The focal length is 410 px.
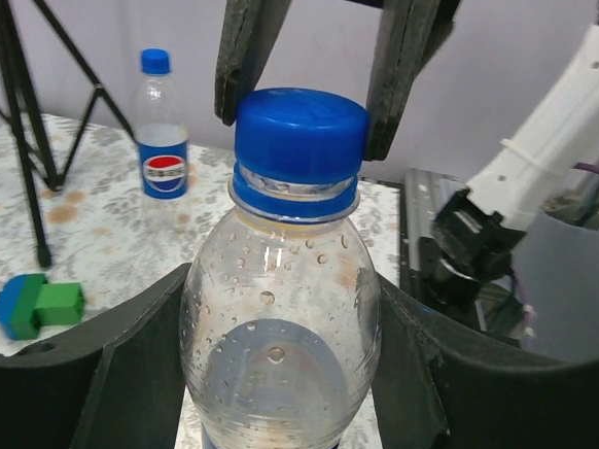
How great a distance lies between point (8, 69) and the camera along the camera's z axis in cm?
40.4

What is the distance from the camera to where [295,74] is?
0.67 meters

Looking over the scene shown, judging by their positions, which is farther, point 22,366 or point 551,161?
point 551,161

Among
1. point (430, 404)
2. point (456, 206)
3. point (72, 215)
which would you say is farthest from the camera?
point (72, 215)

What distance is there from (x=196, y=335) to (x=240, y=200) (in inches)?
1.52

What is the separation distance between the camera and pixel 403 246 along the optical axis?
1.965 feet

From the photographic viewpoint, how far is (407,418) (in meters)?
0.09

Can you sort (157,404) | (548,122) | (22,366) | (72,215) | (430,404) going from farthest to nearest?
(72,215), (548,122), (157,404), (430,404), (22,366)

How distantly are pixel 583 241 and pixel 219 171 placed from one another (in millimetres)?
609

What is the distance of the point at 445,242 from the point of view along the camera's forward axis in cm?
46.2

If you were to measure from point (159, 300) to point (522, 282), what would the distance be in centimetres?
59.1

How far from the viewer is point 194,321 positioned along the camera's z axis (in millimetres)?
106

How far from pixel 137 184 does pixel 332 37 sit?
379 millimetres

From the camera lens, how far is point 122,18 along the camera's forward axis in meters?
0.65

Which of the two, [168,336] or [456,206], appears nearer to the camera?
[168,336]

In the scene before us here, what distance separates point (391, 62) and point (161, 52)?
0.40 metres

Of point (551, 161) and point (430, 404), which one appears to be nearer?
point (430, 404)

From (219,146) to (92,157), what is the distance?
0.749 ft

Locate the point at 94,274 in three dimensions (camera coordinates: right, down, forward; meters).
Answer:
(-0.249, 0.060, 0.477)

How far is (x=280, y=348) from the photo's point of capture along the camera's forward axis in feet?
0.32

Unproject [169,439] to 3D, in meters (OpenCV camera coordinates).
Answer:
(-0.036, 0.060, 0.110)

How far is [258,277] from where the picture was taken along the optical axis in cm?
9.6

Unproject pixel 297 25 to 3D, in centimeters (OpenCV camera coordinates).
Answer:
(-0.3, -30.6, 62.0)
